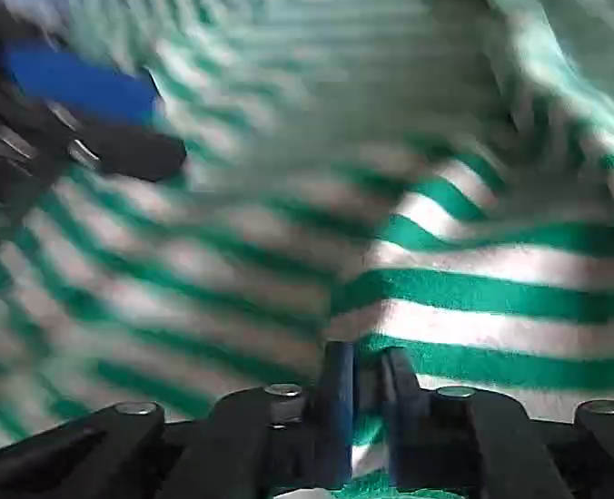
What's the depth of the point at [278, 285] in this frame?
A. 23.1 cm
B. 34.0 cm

A

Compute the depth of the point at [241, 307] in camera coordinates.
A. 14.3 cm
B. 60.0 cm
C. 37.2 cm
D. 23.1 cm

D

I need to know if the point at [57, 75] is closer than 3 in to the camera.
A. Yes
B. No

B

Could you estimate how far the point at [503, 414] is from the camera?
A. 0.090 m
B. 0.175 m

A

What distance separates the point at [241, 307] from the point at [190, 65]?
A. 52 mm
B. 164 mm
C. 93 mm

B

